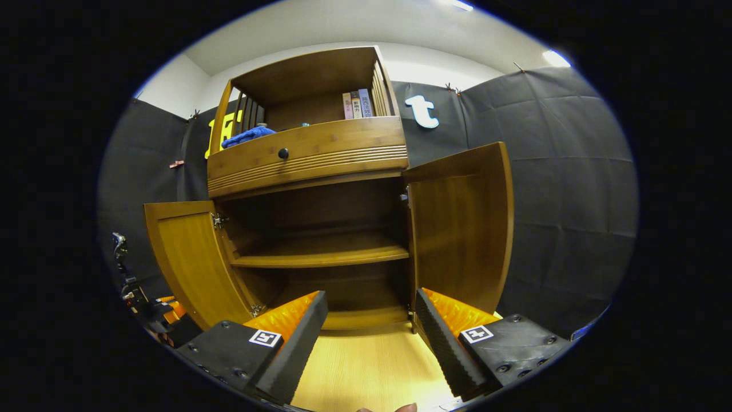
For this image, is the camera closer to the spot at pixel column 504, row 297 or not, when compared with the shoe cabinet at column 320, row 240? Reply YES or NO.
NO

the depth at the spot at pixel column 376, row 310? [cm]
57.8 cm

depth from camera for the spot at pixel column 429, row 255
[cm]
34.2 cm

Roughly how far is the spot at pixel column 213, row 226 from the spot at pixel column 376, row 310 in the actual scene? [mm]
628 mm

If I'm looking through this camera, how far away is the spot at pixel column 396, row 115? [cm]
40.5 cm

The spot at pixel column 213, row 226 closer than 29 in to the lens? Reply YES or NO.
YES

